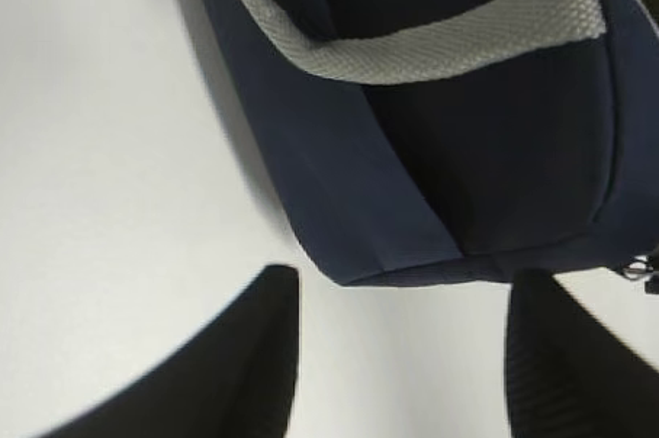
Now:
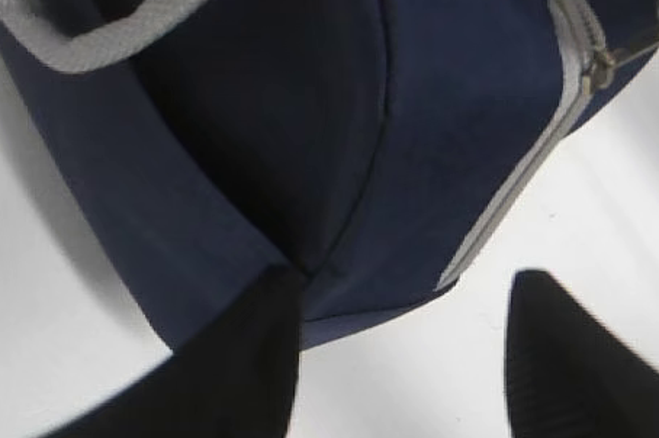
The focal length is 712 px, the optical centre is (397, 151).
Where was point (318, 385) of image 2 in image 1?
[355, 322]
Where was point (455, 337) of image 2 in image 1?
[481, 318]
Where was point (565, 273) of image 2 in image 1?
[592, 291]
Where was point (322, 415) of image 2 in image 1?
[351, 350]
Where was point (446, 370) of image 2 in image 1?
[466, 345]
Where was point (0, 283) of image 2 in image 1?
[118, 149]
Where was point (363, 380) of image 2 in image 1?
[393, 331]
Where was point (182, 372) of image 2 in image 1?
on the gripper
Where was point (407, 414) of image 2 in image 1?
[422, 372]
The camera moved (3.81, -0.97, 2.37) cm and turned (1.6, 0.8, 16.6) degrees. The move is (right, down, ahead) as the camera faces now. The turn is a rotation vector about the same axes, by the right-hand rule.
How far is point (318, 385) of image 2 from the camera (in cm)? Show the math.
Match in image 1: (355, 322)
Lens distortion: small
With the camera's turn undone = (355, 322) rotated by (-1.6, -0.8, -16.6) degrees = (399, 349)
Shift in x = 399 − 318 = 81 px
Pixels from centre = 399 − 397 = 2 px
Depth = (focal length × move right − pixels from centre × move ahead) ÷ shift = (712 × 3.81 − 2 × 2.37) ÷ 81 = (2712.72 − 4.74) ÷ 81 = 2707.98 ÷ 81 = 33.4 cm
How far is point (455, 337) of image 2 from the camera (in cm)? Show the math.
Match in image 1: (481, 318)
Lens distortion: small
With the camera's turn undone = (481, 318) rotated by (-1.6, -0.8, -16.6) degrees = (519, 309)
Shift in x = 519 − 455 = 64 px
Pixels from centre = 519 − 397 = 122 px
Depth = (focal length × move right − pixels from centre × move ahead) ÷ shift = (712 × 3.81 − 122 × 2.37) ÷ 64 = (2712.72 − 289.14) ÷ 64 = 2423.58 ÷ 64 = 37.9 cm
